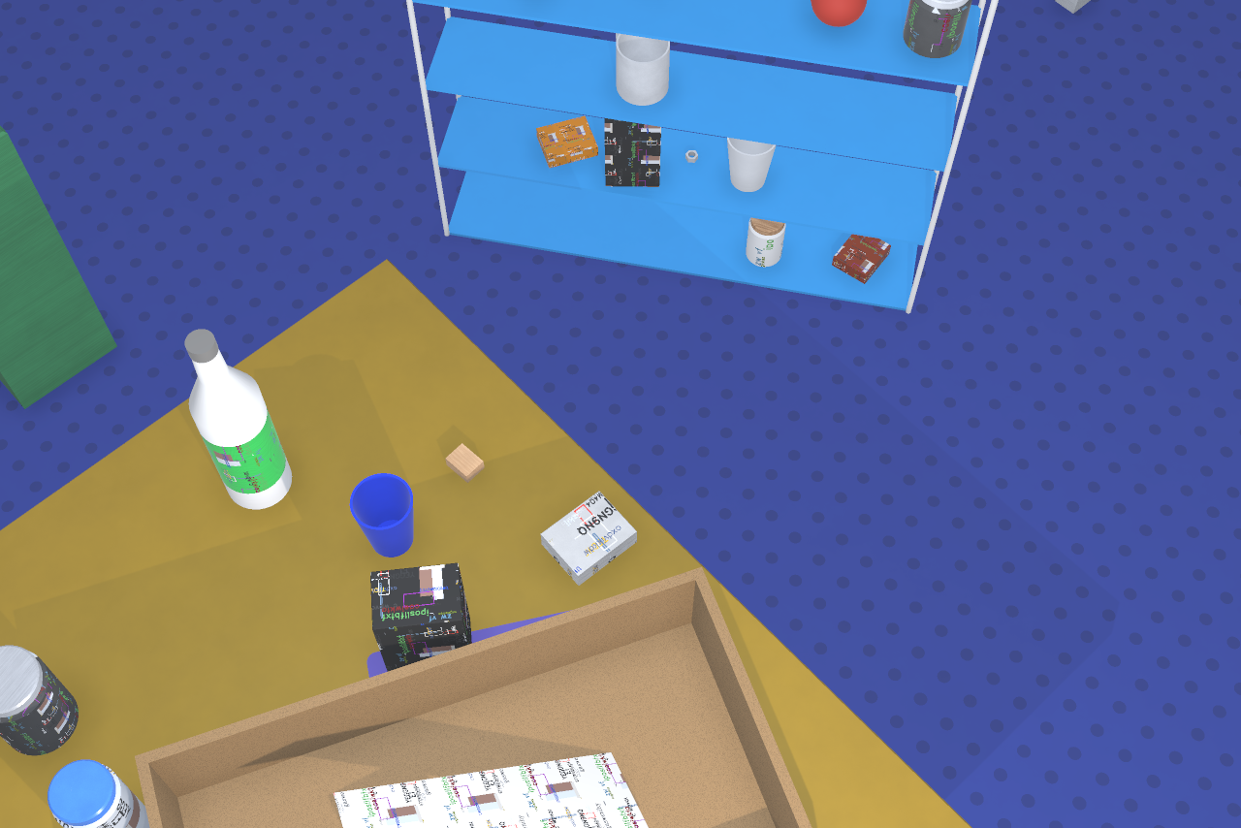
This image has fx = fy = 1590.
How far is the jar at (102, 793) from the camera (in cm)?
147.9
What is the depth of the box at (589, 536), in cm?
181.1
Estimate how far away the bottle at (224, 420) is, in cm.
165.7
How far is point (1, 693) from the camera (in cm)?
159.0
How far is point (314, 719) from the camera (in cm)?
162.0
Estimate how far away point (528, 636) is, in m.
1.633
